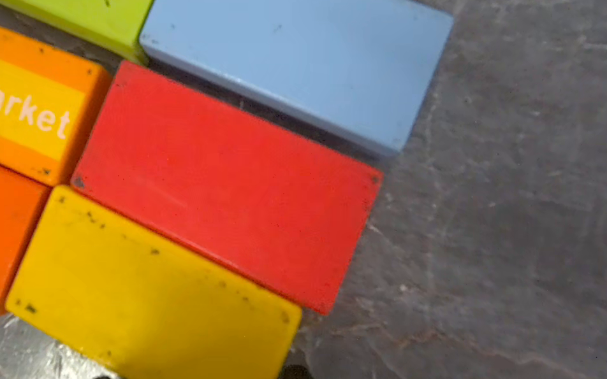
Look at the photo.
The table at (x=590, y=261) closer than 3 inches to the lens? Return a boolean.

false

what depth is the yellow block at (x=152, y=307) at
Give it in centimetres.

8.6

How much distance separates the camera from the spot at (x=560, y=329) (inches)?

4.3

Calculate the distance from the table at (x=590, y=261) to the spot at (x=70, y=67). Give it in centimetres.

12.0

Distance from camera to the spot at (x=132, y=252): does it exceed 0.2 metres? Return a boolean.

false

